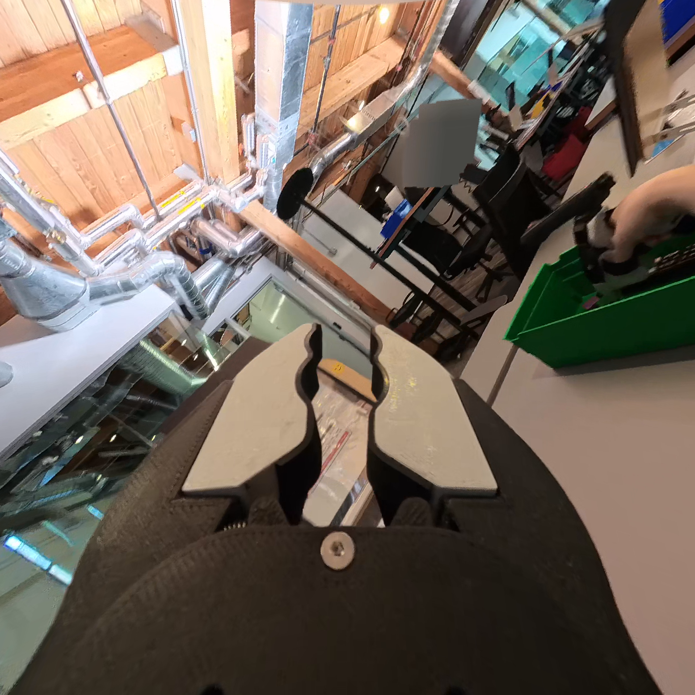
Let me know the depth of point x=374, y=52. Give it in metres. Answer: 4.652 m
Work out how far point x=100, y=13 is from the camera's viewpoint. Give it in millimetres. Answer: 1827 mm
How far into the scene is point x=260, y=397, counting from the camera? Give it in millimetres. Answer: 86 mm
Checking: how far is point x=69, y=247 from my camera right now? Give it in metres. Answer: 1.940 m
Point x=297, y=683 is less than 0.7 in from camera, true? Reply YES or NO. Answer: NO
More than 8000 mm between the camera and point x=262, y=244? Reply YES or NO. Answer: NO
